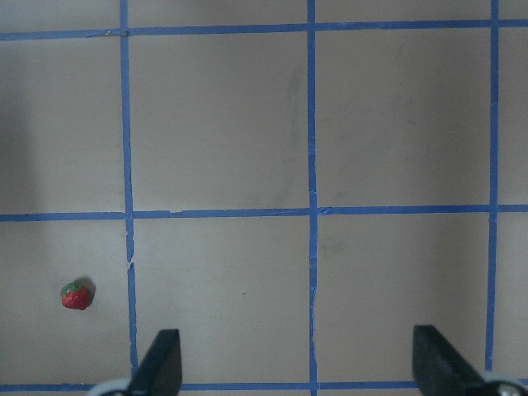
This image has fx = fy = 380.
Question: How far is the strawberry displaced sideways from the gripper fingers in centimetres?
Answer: left by 25.5

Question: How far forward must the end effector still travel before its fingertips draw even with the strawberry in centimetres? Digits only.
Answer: 31.4

